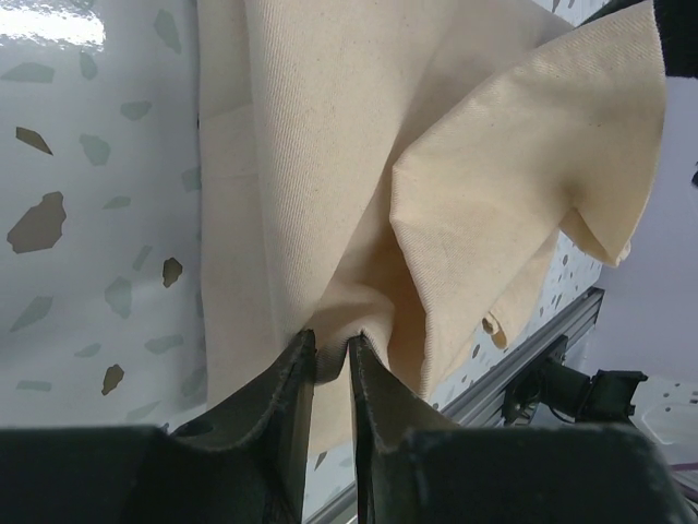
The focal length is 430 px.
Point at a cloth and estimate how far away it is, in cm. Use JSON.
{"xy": [400, 150], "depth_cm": 15.7}
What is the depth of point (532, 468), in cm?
3.2
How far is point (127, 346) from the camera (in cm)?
17.1
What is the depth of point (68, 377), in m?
0.16
